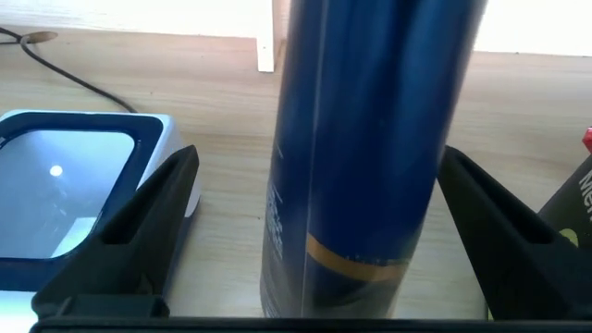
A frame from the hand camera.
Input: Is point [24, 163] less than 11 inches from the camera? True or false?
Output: true
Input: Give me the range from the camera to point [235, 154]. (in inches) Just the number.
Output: 9.1
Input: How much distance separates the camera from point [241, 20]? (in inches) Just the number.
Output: 15.1
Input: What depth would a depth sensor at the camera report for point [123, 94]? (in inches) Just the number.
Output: 11.6
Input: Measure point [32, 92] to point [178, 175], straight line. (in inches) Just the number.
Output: 12.1
